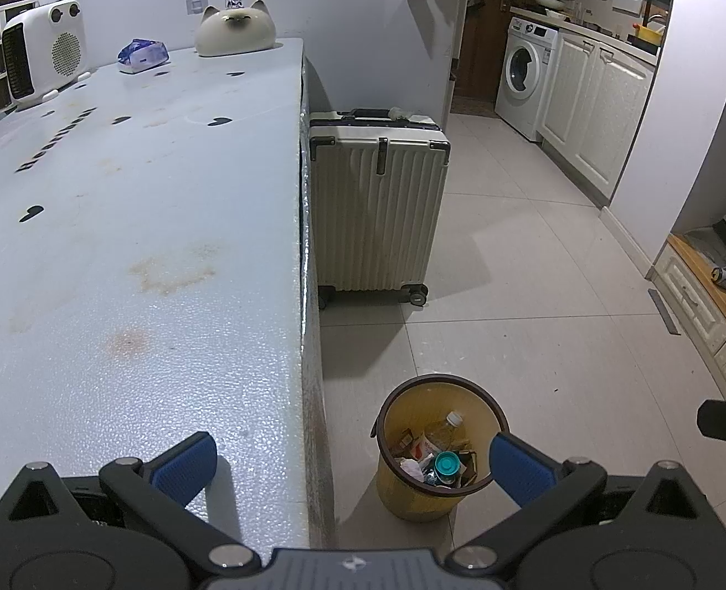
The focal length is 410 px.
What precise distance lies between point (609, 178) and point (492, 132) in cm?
101.7

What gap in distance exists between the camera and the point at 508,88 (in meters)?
2.616

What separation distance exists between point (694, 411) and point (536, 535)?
1509mm

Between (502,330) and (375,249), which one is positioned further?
(502,330)

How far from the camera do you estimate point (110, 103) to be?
0.528m

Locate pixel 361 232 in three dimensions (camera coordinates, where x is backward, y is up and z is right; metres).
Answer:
(-1.097, 0.165, -0.003)

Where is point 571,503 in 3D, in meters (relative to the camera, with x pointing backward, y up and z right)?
(-0.069, -0.041, 0.043)

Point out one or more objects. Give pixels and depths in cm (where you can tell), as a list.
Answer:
- blue wrapped pack (144, 55): 68.0 cm
- clear plastic bottle (446, 429)
- light blue table (105, 268): 22.9 cm
- teal-capped bottle (447, 463): 77.0 cm
- cream suitcase (376, 201): 103.5 cm
- yellow trash bin (412, 495)

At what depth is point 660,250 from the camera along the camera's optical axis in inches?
56.74

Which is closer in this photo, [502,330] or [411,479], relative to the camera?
[411,479]

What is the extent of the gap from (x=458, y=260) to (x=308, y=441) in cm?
139.2

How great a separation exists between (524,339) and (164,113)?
1143mm

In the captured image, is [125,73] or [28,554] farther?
[125,73]

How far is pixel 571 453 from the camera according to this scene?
0.942 meters

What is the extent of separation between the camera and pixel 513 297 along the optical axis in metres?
1.360

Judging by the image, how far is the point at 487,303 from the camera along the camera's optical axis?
1329 mm

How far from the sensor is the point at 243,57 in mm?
716

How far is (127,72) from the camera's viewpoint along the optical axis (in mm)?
698
